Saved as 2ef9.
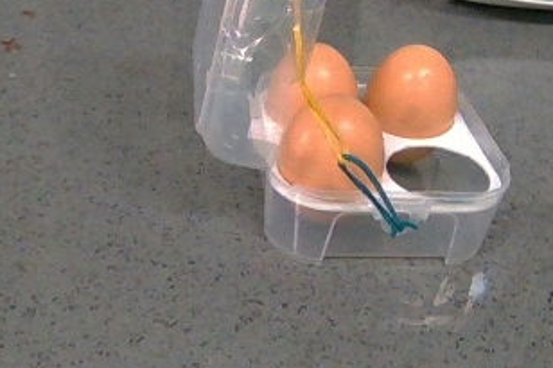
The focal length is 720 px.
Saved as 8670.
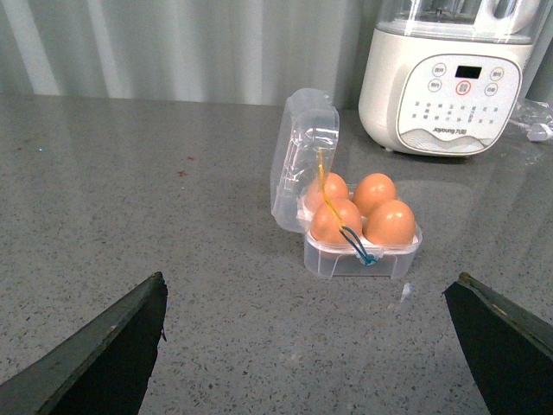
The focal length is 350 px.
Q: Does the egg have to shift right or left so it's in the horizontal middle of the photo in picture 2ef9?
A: left
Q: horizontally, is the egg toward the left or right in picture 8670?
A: right
